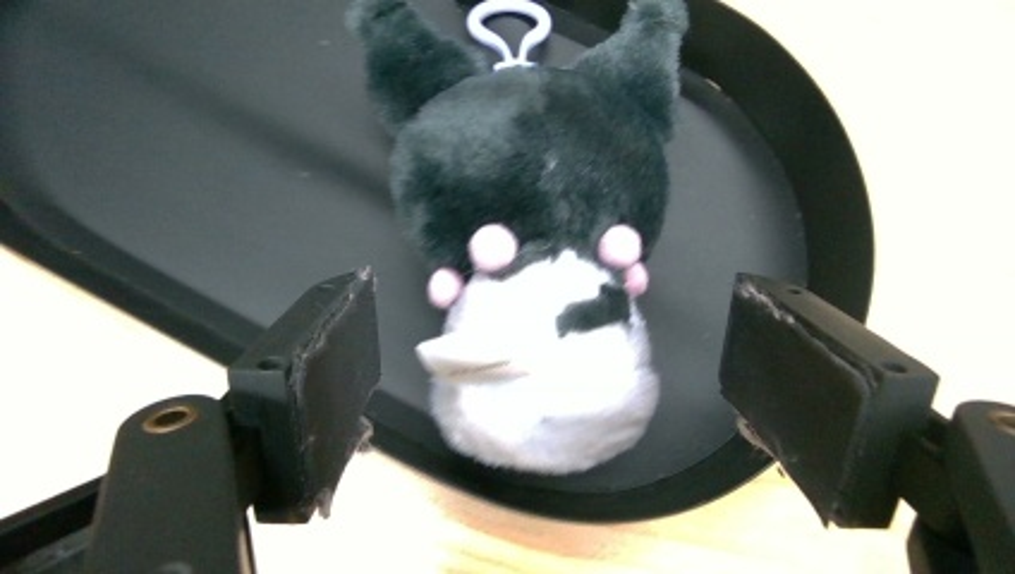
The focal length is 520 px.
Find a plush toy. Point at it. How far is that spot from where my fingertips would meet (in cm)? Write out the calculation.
Where the fingertips would meet: pixel (547, 326), depth ≈ 11.2 cm
Plush toy: pixel (530, 182), depth ≈ 11.6 cm
Forward = object depth − fingertip depth = 11.6 − 11.2 = 0.4 cm
Right of the fingertips ≈ -0.3 cm
Down from the fingertips ≈ -3.2 cm
Distance = √(forward² + right² + down²) = √(0.4² + (-0.3)² + (-3.2)²) = 3.2 cm
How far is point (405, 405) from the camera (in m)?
0.156
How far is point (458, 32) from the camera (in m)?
0.177
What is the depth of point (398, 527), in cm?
15.1
